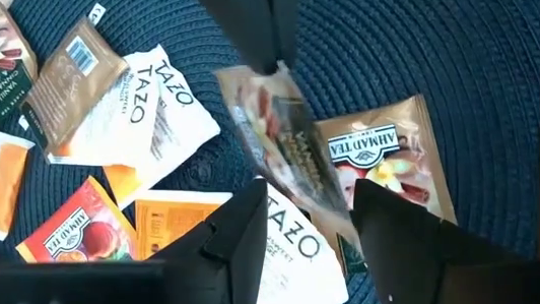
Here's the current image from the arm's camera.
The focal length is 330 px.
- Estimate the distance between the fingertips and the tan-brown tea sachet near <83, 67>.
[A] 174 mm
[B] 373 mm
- [A]
